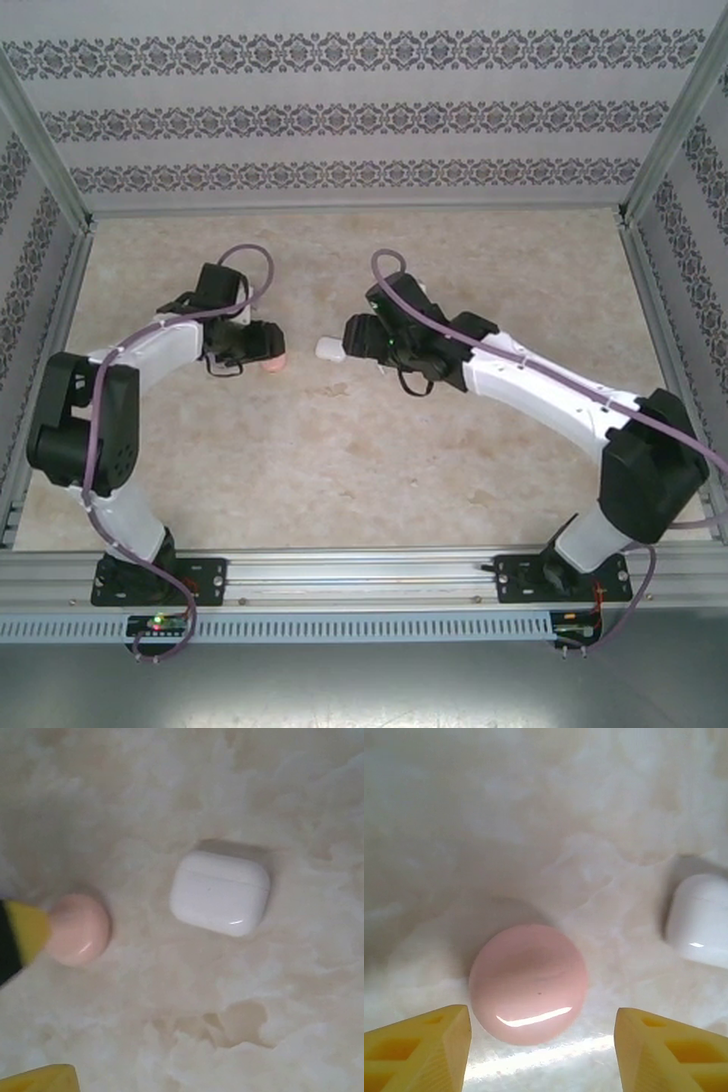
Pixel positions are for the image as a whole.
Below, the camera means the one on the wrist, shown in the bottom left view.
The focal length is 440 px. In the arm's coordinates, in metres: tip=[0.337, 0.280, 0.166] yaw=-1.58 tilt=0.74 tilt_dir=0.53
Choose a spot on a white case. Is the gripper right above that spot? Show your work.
White case: pixel (221, 893)
Spot straight below the gripper: (350, 1030)
Gap right in the picture ≈ -0.064 m
Gap up in the picture ≈ 0.075 m
Picture right, in the arm's axes = (cos(yaw), sin(yaw)) = (cos(-1.58), sin(-1.58)) = (-0.009, -1.000)
Picture up, in the arm's axes = (-sin(yaw), cos(yaw)) = (1.000, -0.009)
Move = gap right × picture right + gap up × picture up = -0.064 × (-0.009, -1.000) + 0.075 × (1.000, -0.009) = (0.076, 0.063) m
New position = tip + move = (0.337, 0.280) + (0.076, 0.063) = (0.413, 0.343) m
Length of the move = √(0.076² + 0.063²) = 0.099 m
Lined up (within 0.02 m)? 0.099 ≥ 0.02, so no
